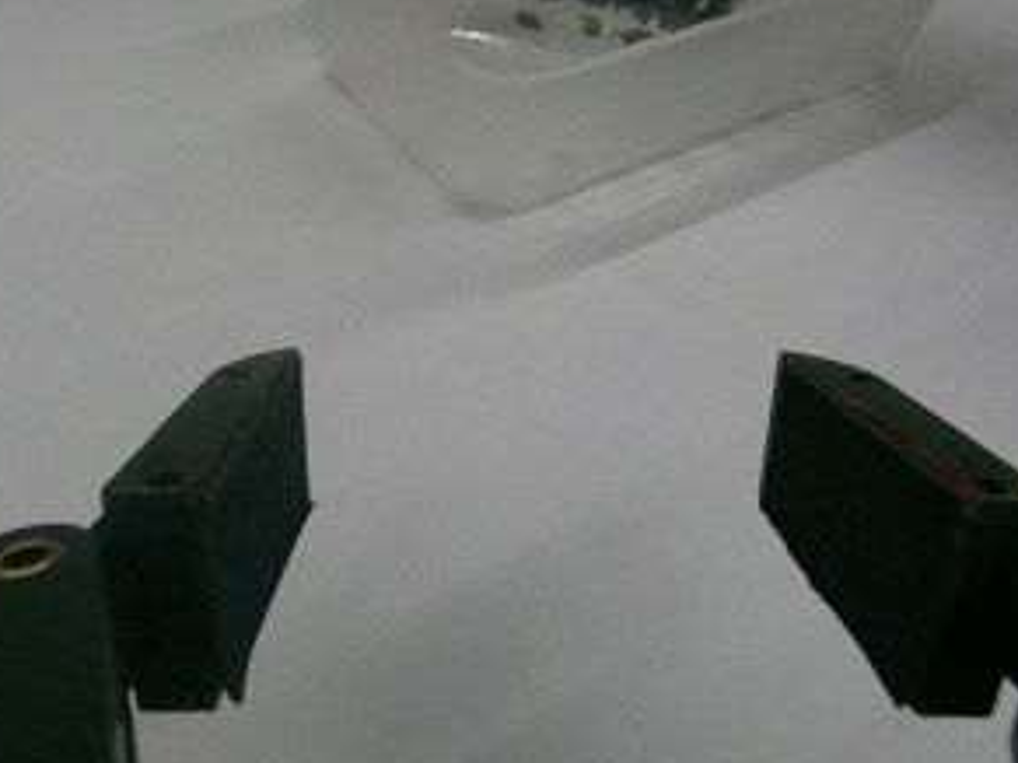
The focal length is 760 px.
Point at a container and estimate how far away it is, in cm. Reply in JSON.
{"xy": [704, 26], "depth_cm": 22.7}
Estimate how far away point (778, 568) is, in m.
0.163
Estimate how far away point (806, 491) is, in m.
0.092
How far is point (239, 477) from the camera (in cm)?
7.5
